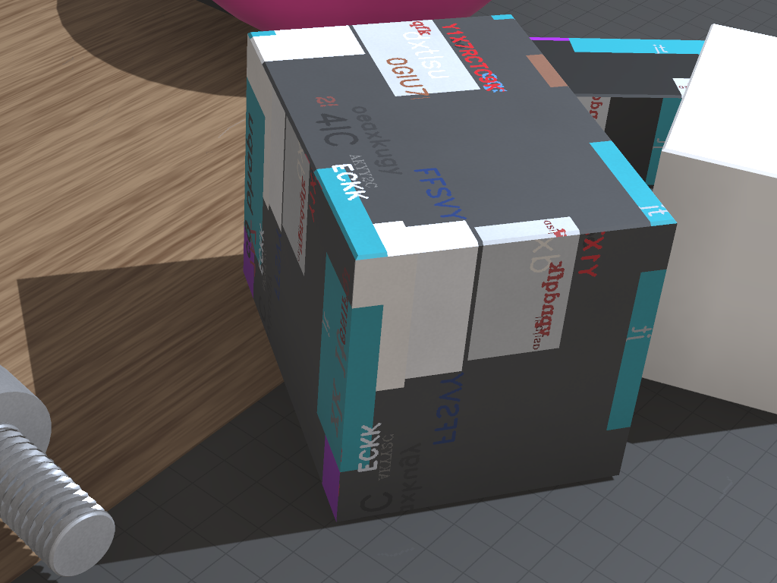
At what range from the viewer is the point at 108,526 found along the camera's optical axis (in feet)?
1.196

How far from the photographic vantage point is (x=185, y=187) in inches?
20.87

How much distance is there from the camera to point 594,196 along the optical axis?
376 mm

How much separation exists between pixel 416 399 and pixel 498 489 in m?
0.048

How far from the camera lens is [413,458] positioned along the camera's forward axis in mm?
394

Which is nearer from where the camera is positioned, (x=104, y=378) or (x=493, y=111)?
(x=493, y=111)

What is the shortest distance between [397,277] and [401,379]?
0.109 feet

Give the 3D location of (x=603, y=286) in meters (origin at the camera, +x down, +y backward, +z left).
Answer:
(-0.001, -0.376, -0.056)

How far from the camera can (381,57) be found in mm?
430

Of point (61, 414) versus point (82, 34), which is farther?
point (82, 34)

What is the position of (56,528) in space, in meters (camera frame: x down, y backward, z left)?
(0.058, -0.356, 0.081)

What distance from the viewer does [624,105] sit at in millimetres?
532

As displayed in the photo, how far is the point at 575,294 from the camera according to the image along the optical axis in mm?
375

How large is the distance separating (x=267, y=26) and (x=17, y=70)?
0.103 meters

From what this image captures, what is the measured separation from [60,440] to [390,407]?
10.4cm

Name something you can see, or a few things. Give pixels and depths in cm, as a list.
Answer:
- bolt (45, 489): 36.6 cm

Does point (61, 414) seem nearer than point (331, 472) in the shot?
No

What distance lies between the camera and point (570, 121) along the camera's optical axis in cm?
40.7
